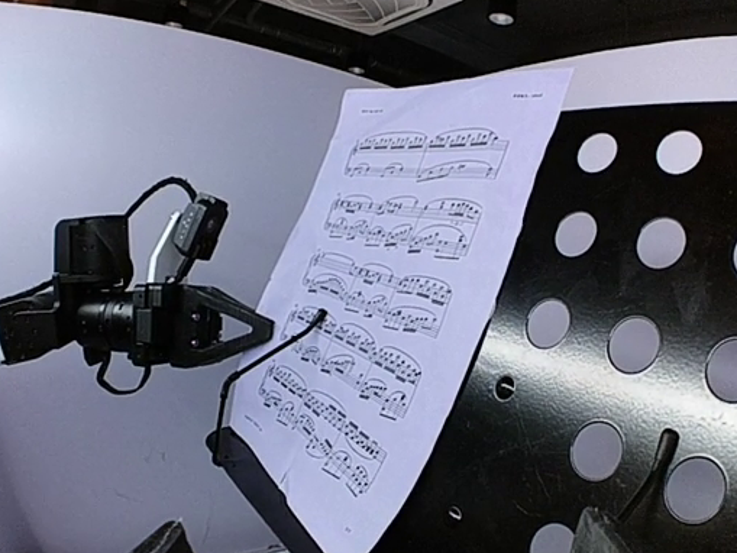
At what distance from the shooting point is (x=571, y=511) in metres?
0.164

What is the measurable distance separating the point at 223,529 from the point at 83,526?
11.19 inches

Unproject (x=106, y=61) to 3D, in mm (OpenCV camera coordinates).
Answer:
(-407, -336, 644)

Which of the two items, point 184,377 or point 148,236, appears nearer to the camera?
point 148,236

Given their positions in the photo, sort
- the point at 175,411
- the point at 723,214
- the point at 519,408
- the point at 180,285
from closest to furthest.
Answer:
1. the point at 723,214
2. the point at 519,408
3. the point at 180,285
4. the point at 175,411

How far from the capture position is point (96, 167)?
2.180 ft

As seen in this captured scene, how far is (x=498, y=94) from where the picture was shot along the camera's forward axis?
0.925ft

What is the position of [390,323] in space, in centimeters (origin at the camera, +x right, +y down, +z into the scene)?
(1.3, 2.7, 28.5)

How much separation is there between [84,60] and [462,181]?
0.664 m

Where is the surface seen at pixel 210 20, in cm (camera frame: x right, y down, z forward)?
(-113.0, -183.0, 309.0)

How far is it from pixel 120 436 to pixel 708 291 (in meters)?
0.851

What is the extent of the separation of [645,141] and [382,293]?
0.172 metres

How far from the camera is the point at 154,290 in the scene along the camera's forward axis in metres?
0.362

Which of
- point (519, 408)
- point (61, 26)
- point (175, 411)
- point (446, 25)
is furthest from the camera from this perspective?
point (446, 25)

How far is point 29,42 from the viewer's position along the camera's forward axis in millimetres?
570

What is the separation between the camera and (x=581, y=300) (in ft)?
0.646

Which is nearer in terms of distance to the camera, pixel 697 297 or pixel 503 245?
pixel 697 297

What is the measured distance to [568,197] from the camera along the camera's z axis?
0.220 metres

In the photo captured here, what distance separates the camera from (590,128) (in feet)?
0.725

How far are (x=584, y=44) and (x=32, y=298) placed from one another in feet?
14.013

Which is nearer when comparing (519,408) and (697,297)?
(697,297)

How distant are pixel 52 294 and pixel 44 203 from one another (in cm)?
32.7

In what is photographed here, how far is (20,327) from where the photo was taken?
0.376 m
